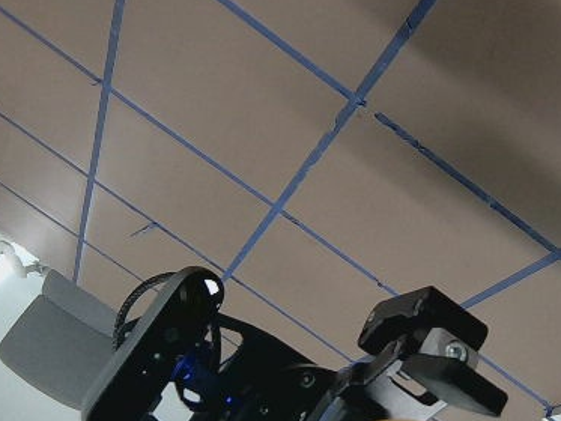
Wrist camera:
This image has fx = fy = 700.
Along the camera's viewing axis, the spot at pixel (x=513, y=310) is 737 mm out.
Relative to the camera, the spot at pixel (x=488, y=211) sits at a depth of 642 mm.
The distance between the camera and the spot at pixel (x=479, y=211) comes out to 648 mm.
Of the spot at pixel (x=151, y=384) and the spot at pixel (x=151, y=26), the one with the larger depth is the spot at pixel (x=151, y=26).
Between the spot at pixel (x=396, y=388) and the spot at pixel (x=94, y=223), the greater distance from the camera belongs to the spot at pixel (x=94, y=223).
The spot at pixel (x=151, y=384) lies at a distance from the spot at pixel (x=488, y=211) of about 413 mm.
